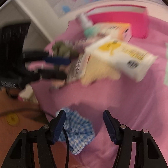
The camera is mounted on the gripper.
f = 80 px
Is pixel 91,30 less than 39 cm out from the lens? Yes or no?
Yes.
Kindly provide the distance between pixel 110,134 and the blue checked cloth at 77,130. [cm]
4.8 cm.
What's the z-distance of the blue checked cloth at 77,130 from the camera, in cm?
9.9 cm.
Checking: how far is pixel 91,30 from pixel 89,133, in cm?
25.4 cm.
What's the z-distance of pixel 110,134 from the camera, in cm?
7.4 cm.
Camera-to-pixel 60,98 range, in cm?
18.0 cm.
So is pixel 33,63 further from the camera than 80 cm, would you say? Yes or no?
No.
